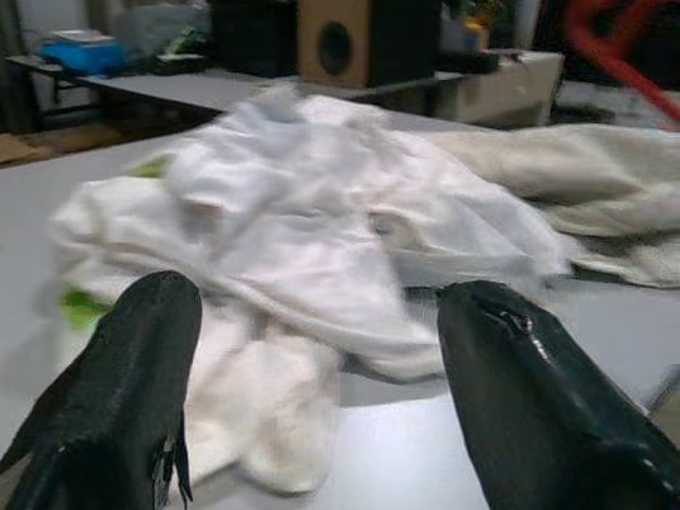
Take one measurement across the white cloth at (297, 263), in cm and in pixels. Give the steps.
True size ≈ 20.6 cm
Endpoints: (187, 135), (394, 377)
Size in the image = √((394 - 187)² + (377 - 135)²) = 318 px
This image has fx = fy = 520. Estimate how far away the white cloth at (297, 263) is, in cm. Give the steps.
Depth = focal length × true size / size in the image = 520 × 20.6 / 318 = 33.7 cm
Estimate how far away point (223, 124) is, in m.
0.362
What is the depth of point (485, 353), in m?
0.081
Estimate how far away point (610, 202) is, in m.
0.396
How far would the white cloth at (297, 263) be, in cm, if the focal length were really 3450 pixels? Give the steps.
Depth = focal length × true size / size in the image = 3450 × 20.6 / 318 = 223.5 cm
